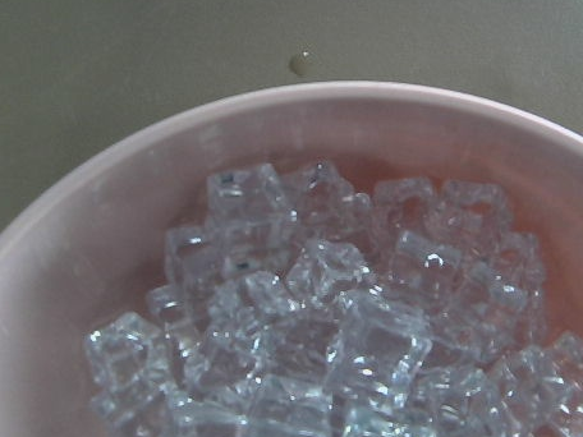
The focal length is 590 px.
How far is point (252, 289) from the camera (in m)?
0.178
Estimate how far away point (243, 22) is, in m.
0.221
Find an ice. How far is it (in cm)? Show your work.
Location: (381, 344)
Edges: (335, 338), (419, 365)
Size in pixels = √((419 − 335)² + (365 − 338)²) = 88 px
True size ≈ 2.6 cm
Depth = focal length × true size ÷ size in pixels = 590 × 2.6 ÷ 88 = 17.4 cm
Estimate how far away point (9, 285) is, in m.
0.133
